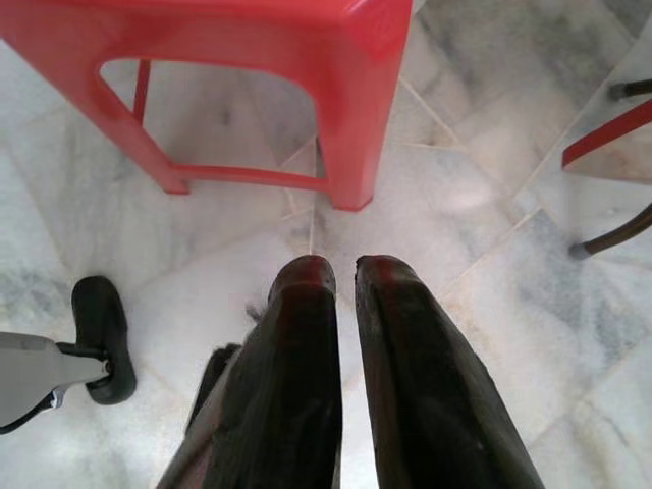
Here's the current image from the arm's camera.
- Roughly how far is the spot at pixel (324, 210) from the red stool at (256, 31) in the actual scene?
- approximately 44.6 centimetres
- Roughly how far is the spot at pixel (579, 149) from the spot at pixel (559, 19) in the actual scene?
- approximately 42.5 centimetres
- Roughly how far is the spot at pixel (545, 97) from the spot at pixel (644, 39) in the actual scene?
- approximately 18.5 centimetres
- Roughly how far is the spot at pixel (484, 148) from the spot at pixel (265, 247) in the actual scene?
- approximately 38.5 centimetres
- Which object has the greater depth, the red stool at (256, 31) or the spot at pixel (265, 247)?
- the spot at pixel (265, 247)
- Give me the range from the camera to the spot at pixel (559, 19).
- approximately 66.4 centimetres
